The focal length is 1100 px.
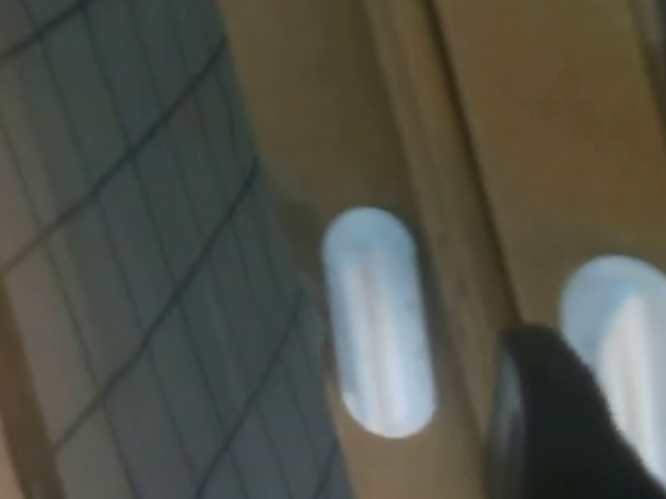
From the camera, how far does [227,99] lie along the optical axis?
193 millimetres

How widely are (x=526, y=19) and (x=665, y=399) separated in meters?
0.059

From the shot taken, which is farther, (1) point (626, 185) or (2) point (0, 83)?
(2) point (0, 83)

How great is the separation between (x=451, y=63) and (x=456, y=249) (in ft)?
0.100

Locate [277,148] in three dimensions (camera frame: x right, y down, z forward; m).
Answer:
(-0.010, -0.018, 0.191)

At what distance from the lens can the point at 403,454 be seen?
196 millimetres

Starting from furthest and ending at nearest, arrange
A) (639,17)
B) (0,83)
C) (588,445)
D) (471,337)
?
(0,83)
(471,337)
(639,17)
(588,445)

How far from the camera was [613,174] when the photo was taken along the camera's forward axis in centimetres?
16.6

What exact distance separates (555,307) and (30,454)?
0.385 ft

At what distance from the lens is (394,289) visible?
187 mm

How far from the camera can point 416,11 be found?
0.569 ft

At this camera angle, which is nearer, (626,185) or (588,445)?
(588,445)

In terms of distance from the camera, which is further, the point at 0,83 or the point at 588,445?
the point at 0,83

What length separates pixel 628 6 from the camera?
0.523ft

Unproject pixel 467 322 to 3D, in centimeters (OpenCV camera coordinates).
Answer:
(2.2, 1.2, 18.4)

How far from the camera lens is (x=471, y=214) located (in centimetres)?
17.9

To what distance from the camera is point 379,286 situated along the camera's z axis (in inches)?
7.38

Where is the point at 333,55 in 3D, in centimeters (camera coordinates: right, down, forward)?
(0.0, -3.2, 18.2)

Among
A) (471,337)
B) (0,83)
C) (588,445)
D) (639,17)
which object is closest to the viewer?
(588,445)

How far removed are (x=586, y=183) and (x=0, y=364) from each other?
126mm

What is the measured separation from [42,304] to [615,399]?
11.7 cm

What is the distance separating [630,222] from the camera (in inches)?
6.55

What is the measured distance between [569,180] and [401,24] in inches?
1.40
